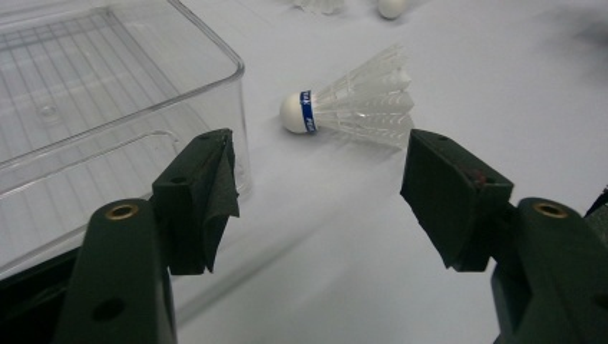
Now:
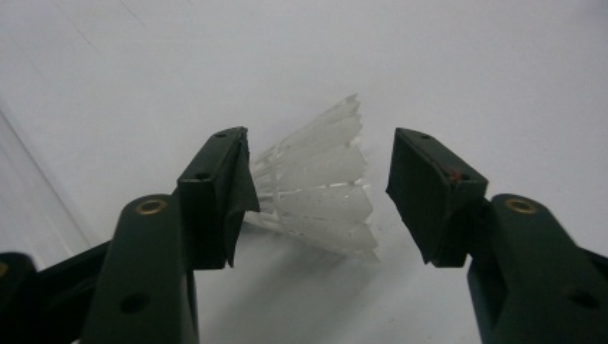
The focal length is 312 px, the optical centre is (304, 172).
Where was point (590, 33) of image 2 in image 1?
[539, 62]
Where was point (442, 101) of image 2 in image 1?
[444, 87]
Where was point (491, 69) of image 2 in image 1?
[475, 74]
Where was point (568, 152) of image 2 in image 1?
[533, 119]
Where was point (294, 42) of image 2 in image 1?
[343, 51]
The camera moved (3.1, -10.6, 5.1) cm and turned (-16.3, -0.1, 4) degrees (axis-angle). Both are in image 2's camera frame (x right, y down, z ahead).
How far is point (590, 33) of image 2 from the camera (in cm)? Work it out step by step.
Match in image 1: (539, 62)
Lens distortion: small
Without the rotation = (539, 62) rotated by (16.3, 0.1, -4) degrees = (567, -73)
Shift in y = -73 - 33 = -106 px
Pixels from centre = -73 - 172 = -245 px
Depth = (focal length * move down - pixels from centre * move ahead) / shift = (312 * (-10.6) - (-245) * 5.1) / (-106) = (-3307.2 - (-1249.5)) / (-106) = -2057.7 / (-106) = 19.4 cm
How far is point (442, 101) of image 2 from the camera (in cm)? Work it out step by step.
Match in image 1: (444, 87)
Lens distortion: small
Without the rotation = (444, 87) rotated by (16.3, 0.1, -4) degrees = (453, -31)
Shift in y = -31 - 101 = -132 px
Pixels from centre = -31 - 172 = -203 px
Depth = (focal length * move down - pixels from centre * move ahead) / shift = (312 * (-10.6) - (-203) * 5.1) / (-132) = (-3307.2 - (-1035.3)) / (-132) = -2271.9 / (-132) = 17.2 cm
